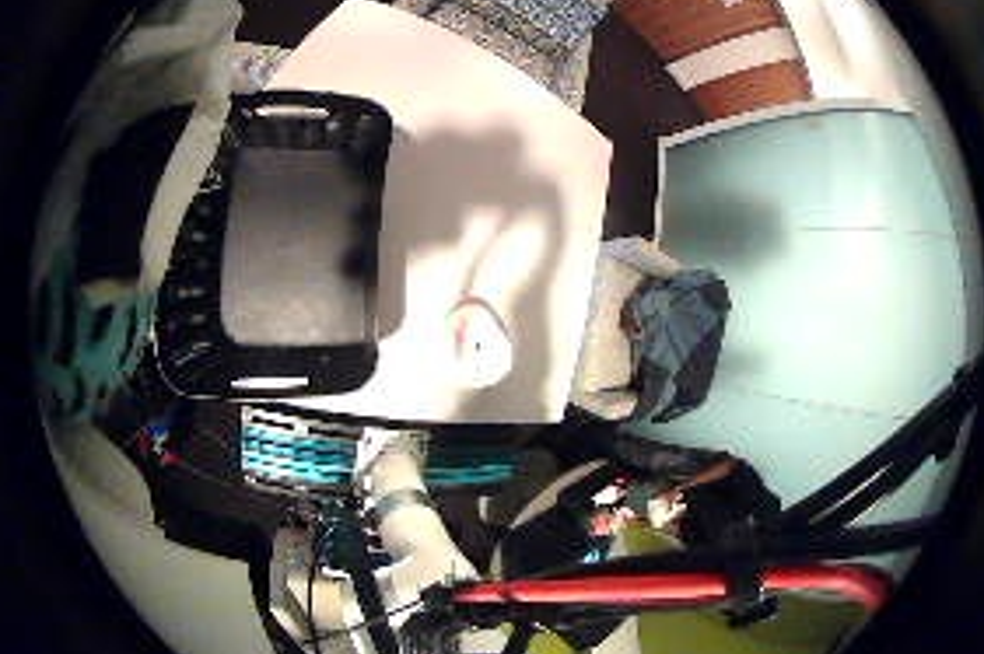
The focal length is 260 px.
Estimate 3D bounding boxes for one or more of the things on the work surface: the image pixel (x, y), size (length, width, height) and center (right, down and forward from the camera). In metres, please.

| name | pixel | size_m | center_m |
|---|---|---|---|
| white round object | [481, 344] | [0.142, 0.094, 0.088] | [-0.033, 0.026, 0.444] |

